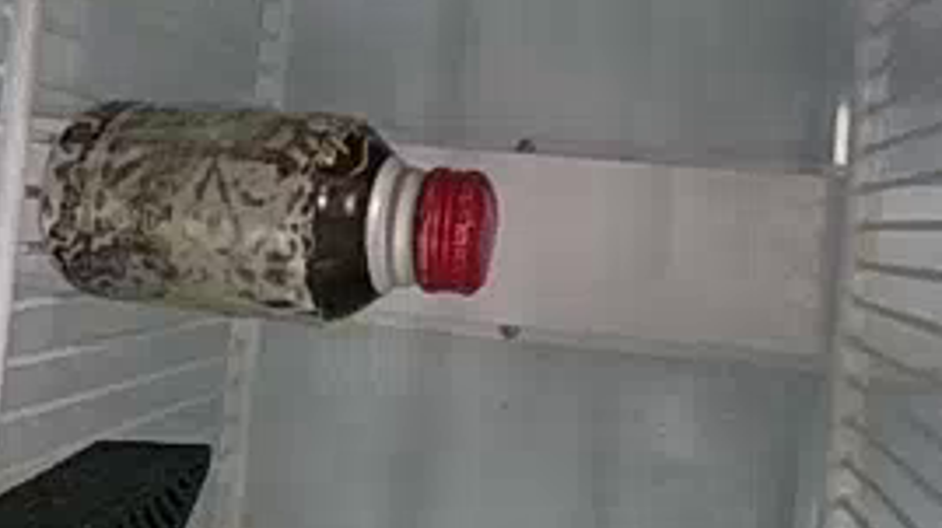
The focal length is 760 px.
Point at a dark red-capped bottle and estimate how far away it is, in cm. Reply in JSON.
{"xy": [190, 208], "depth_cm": 20.9}
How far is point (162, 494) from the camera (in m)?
0.14
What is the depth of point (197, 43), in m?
0.33
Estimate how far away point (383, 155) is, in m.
0.22
